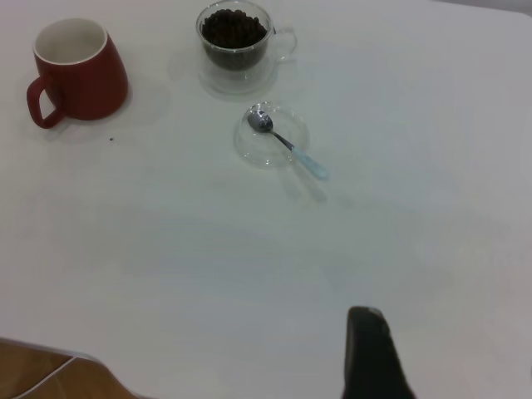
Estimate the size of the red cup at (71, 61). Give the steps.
Actual size ≈ 10.8 cm
Edges: (64, 20), (82, 119)
Size in pixels = √((82 - 64)² + (119 - 20)²) = 101 px
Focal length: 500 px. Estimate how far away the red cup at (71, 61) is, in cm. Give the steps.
Distance from the camera = focal length · actual size / size in pixels = 500 · 10.8 / 101 = 53.5 cm
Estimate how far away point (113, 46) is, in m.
0.562
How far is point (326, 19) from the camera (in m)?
0.693
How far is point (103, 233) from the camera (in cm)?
51.9
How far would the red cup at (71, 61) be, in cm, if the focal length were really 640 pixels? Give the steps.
Distance from the camera = focal length · actual size / size in pixels = 640 · 10.8 / 101 = 68.4 cm
